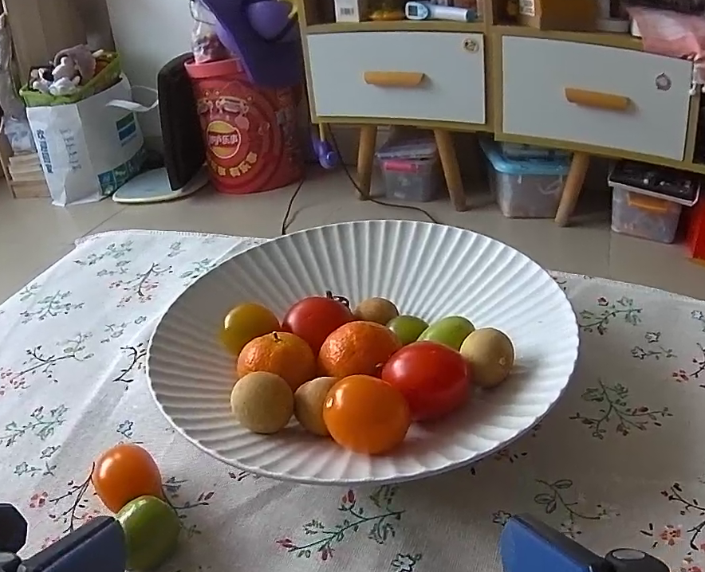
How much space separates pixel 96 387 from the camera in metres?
0.32

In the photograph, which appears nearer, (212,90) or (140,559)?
(140,559)

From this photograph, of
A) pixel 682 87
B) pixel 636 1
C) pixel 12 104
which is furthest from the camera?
pixel 12 104

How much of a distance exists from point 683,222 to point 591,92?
342 millimetres

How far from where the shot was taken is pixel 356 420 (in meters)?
0.22

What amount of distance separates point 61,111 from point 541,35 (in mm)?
1166

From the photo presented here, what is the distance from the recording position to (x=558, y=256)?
1.07 meters

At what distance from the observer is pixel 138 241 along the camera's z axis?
48.9cm

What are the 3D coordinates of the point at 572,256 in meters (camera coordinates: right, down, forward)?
(0.413, -0.066, 1.071)

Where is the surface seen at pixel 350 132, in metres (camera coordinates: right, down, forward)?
(-0.002, -0.340, 1.283)

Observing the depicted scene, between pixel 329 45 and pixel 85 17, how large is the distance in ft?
3.27

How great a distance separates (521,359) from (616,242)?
0.96 m

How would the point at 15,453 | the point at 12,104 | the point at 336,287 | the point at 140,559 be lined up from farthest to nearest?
the point at 12,104
the point at 336,287
the point at 15,453
the point at 140,559

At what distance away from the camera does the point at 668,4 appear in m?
1.03

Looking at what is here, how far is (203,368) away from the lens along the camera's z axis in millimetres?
282

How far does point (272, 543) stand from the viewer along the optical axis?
22.4cm

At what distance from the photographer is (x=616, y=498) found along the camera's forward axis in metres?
0.23

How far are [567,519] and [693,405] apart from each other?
111mm

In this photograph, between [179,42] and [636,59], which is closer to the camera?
[636,59]

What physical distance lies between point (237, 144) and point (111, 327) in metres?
1.06

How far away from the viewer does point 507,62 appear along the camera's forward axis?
102.1 centimetres

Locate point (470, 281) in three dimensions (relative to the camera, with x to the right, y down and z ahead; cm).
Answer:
(6.6, -0.3, 33.1)

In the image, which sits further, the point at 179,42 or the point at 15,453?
the point at 179,42
